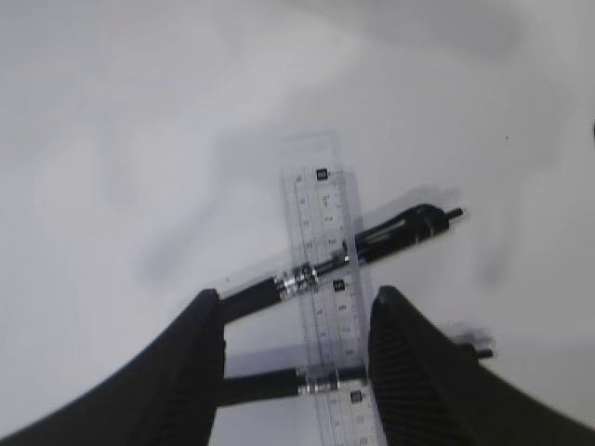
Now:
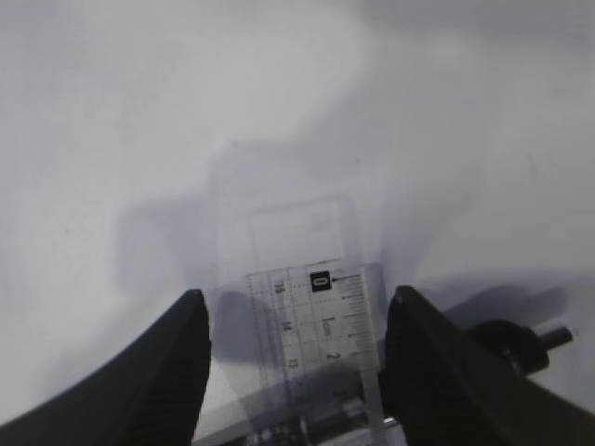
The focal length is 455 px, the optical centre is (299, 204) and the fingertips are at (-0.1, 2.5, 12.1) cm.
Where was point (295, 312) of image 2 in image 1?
[307, 192]
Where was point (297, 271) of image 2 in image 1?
[308, 168]
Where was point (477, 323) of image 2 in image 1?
[411, 206]
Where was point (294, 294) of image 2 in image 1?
[307, 182]
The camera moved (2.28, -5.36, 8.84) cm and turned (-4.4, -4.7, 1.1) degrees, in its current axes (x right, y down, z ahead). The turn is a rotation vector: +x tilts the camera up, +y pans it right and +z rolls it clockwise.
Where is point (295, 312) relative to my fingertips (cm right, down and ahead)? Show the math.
In image 1: (307, 192)
Lens distortion: small
Corrected for the turn = (307, 192) rotated by (4.4, 4.7, -1.1) degrees = (344, 156)
Parallax in y = 156 − 312 = -156 px
Pixels from centre = 156 − 204 = -48 px
Depth = (focal length × move down − pixels from centre × move ahead) / parallax = (455 × (-5.36) − (-48) × 8.84) / (-156) = (-2438.8 − (-424.32)) / (-156) = -2014.48 / (-156) = 12.9 cm
Right of the camera = (x − centre x) × depth / focal length = (295 − 299) × 12.9 / 455 = -0.1 cm
Down from the camera = (y − centre y) × depth / focal length = (312 − 204) × 12.9 / 455 = 3.1 cm
From the fingertips = (right, down, depth) − fingertips = (-0.1, 3.1, 12.9) − (-0.1, 2.5, 12.1) = (0.0, 0.6, 0.8) cm
Between the fingers? maybe
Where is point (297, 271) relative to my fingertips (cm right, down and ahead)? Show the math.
In image 1: (308, 168)
Lens distortion: small
Corrected for the turn = (308, 168) rotated by (4.4, 4.7, -1.1) degrees = (345, 132)
Parallax in y = 132 − 271 = -139 px
Pixels from centre = 132 − 204 = -72 px
Depth = (focal length × move down − pixels from centre × move ahead) / parallax = (455 × (-5.36) − (-72) × 8.84) / (-139) = (-2438.8 − (-636.48)) / (-139) = -1802.32 / (-139) = 13.0 cm
Right of the camera = (x − centre x) × depth / focal length = (297 − 299) × 13.0 / 455 = -0.1 cm
Down from the camera = (y − centre y) × depth / focal length = (271 − 204) × 13.0 / 455 = 1.9 cm
From the fingertips = (right, down, depth) − fingertips = (-0.1, 1.9, 13.0) − (-0.1, 2.5, 12.1) = (0.0, -0.6, 0.9) cm
Between the fingers? maybe
